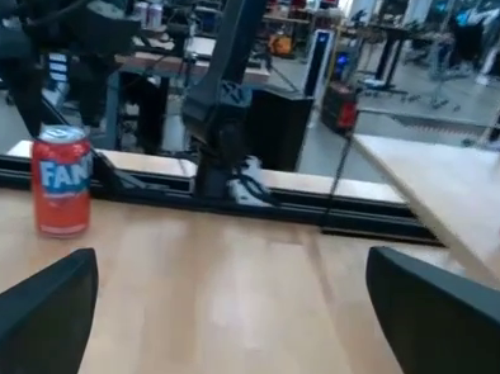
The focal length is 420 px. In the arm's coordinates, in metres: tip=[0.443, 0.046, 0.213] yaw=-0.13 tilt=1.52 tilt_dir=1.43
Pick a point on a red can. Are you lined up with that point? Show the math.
Red can: at (60, 150)
Going straight down, the gripper lands: below the image
Offset right in the image ≈ -0.139 m
Offset up in the image ≈ 0.324 m
Image right, in the arm's axes = (cos(yaw), sin(yaw)) = (cos(-0.13), sin(-0.13)) = (0.992, -0.130)
Image up, in the arm's axes = (-sin(yaw), cos(yaw)) = (0.130, 0.992)
Move = offset right × image right + offset up × image up = -0.139 × (0.992, -0.130) + 0.324 × (0.130, 0.992) = (-0.096, 0.339) m
Goal = tip + move = (0.443, 0.046) + (-0.096, 0.339) = (0.347, 0.385) m
Length of the move = √((-0.096)² + 0.339²) = 0.352 m
Lined up (within 0.02 m)? 0.352 ≥ 0.02, so no
